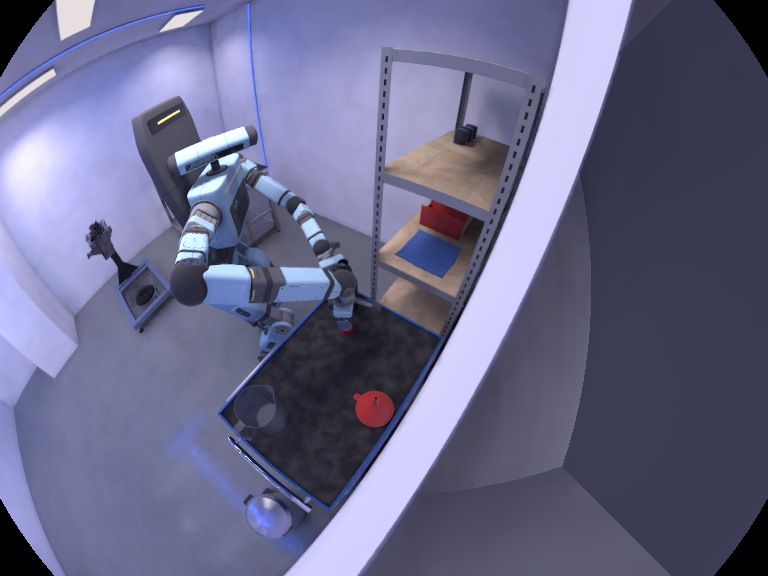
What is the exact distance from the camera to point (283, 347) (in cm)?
85.3

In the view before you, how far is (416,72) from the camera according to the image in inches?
54.16

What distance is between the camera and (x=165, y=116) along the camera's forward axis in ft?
1.912

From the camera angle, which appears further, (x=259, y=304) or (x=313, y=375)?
(x=259, y=304)

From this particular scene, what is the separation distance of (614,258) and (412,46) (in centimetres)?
190.9

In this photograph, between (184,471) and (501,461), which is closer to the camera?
(501,461)

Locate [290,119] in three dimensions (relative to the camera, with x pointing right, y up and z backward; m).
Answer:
(-0.956, 1.722, -2.200)

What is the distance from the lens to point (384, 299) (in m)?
1.565

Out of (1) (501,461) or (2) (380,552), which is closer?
(1) (501,461)

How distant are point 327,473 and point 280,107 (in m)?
2.989

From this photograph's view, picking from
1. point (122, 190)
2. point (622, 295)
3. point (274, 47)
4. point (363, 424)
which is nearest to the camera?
point (622, 295)

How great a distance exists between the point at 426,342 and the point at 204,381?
69.01 inches

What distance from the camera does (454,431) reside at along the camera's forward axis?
0.540 m

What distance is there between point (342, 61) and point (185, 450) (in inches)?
123.98

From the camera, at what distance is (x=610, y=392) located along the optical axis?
0.122 meters

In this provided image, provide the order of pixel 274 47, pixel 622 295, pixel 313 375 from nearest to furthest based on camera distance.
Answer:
pixel 622 295
pixel 313 375
pixel 274 47

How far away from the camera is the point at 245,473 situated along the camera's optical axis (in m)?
1.238

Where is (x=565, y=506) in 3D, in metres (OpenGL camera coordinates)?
(0.110, -0.133, -0.093)

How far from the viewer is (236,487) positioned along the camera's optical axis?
116.2 centimetres

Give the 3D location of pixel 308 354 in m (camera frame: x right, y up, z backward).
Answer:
(-0.254, -0.224, -0.845)

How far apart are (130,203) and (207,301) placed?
11.201ft

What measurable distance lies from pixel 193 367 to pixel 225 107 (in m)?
3.241

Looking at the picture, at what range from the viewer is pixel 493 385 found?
1.497 ft
